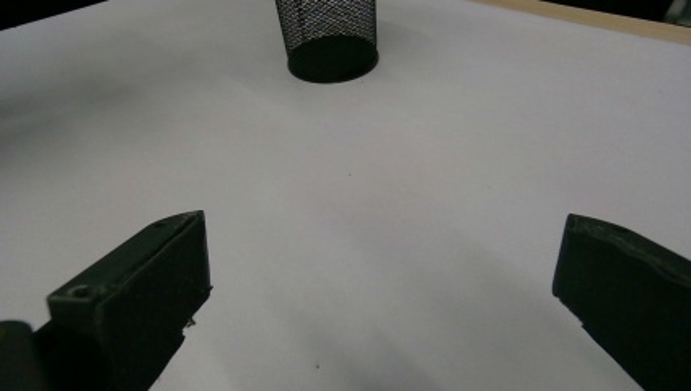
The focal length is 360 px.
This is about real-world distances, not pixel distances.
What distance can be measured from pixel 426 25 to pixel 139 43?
1.045 ft

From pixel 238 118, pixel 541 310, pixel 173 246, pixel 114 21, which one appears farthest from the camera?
pixel 114 21

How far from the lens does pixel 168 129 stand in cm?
27.5

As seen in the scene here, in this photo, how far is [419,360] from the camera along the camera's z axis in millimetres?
143

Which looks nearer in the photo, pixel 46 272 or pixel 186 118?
pixel 46 272

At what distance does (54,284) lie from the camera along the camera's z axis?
187 millimetres

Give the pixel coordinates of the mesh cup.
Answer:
(326, 38)

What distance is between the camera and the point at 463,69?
29.1 cm

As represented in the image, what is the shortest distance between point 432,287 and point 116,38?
463mm

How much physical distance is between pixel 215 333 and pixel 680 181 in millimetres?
248

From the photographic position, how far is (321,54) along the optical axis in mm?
285

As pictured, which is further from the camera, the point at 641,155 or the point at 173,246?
the point at 641,155

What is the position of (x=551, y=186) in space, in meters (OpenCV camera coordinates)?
(0.114, -0.005, 0.195)

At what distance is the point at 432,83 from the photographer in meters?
0.28

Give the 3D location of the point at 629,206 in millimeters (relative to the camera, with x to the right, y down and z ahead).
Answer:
(146, 6, 180)

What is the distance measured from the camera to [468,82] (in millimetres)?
276

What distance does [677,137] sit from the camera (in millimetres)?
209

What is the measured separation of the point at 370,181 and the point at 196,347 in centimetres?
12.6
